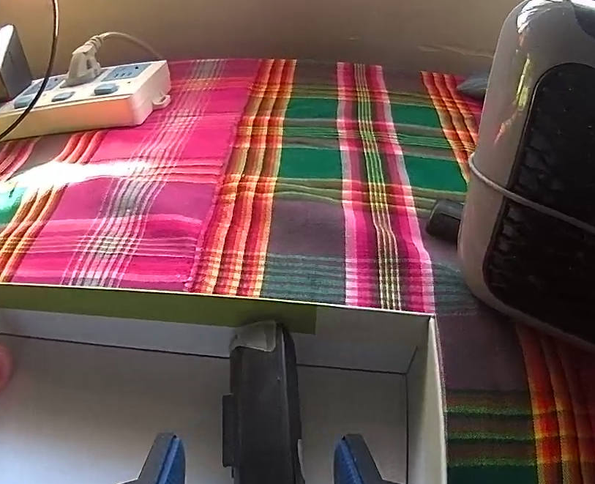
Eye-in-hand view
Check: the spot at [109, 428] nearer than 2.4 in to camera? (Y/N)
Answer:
N
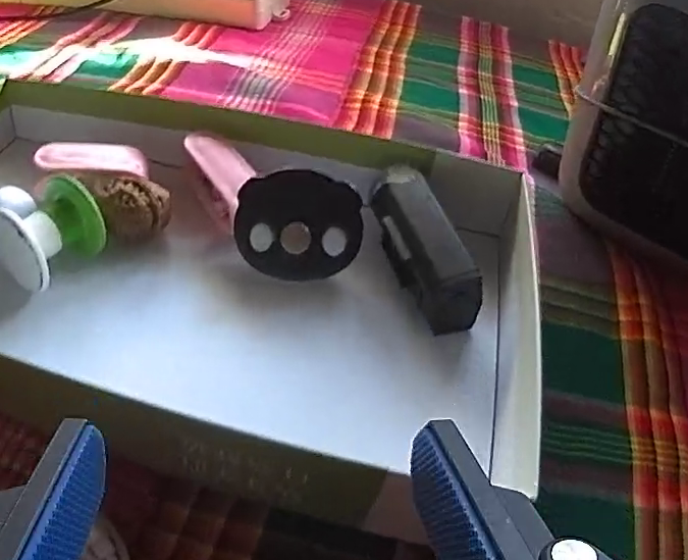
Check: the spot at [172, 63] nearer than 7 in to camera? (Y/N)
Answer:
N
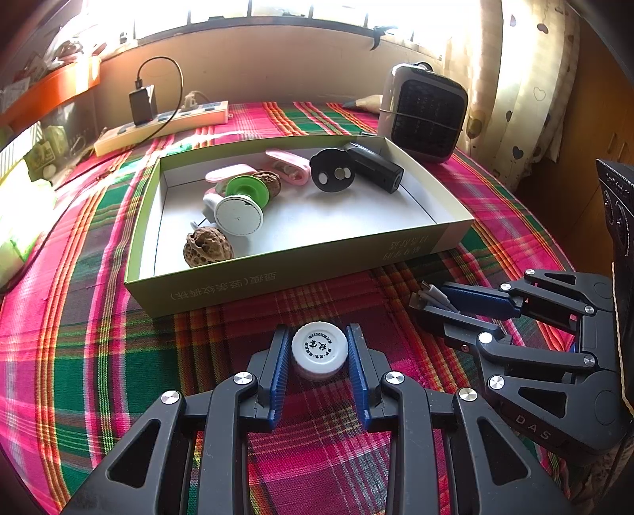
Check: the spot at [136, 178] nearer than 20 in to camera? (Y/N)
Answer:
Y
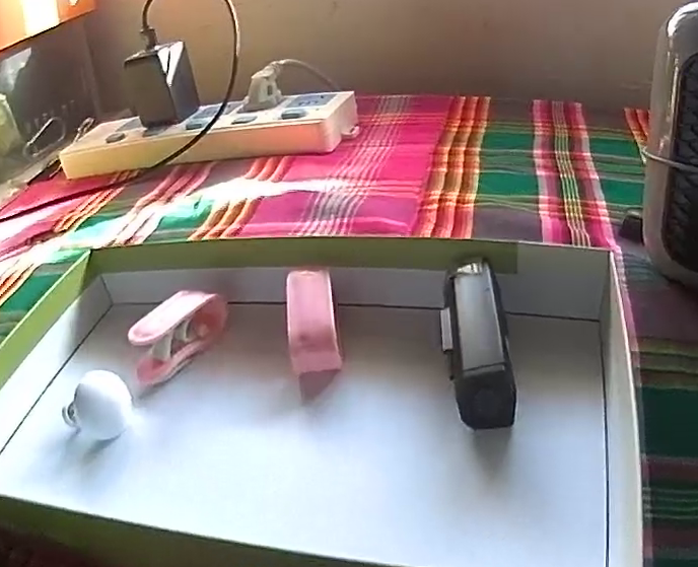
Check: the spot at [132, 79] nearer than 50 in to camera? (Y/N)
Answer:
Y
